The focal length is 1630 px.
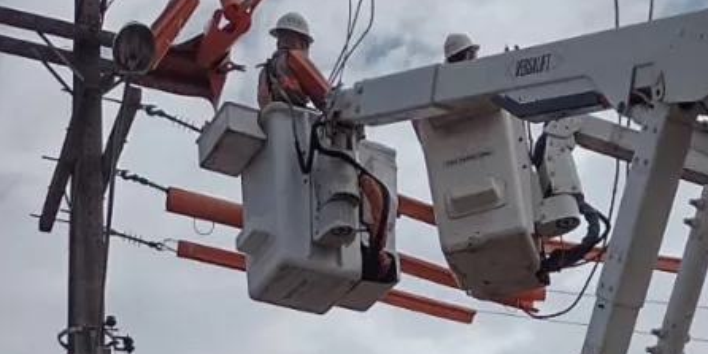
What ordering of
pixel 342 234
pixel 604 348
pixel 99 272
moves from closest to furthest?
1. pixel 604 348
2. pixel 342 234
3. pixel 99 272

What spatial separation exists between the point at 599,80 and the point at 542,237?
69.2 inches

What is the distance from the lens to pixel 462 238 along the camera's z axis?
7822mm

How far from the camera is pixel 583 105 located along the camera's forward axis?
21.9 ft

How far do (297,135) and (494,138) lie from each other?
3.16ft

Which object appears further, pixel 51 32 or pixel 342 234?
pixel 51 32

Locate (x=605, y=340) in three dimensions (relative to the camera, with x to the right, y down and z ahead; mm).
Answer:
(920, 599, 5920)

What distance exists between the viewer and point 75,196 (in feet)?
31.9

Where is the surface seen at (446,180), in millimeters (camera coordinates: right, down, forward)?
(448, 15, 7837)

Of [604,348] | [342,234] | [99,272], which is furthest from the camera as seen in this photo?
[99,272]

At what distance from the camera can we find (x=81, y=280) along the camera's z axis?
9.49 meters

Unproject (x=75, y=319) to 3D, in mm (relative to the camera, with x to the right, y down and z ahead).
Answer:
(-1580, 811, 9382)

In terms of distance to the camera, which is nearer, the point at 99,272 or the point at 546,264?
the point at 546,264

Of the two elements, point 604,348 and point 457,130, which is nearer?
point 604,348

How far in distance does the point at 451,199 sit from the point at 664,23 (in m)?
1.94

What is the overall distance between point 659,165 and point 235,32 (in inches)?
175

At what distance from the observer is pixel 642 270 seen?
5954mm

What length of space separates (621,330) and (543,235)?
7.15 feet

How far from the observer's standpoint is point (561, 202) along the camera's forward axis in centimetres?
812

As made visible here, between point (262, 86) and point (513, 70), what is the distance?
1.88 m

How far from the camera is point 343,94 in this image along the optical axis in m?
7.94

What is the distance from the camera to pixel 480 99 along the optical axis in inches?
289

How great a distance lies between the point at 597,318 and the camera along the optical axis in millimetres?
5948
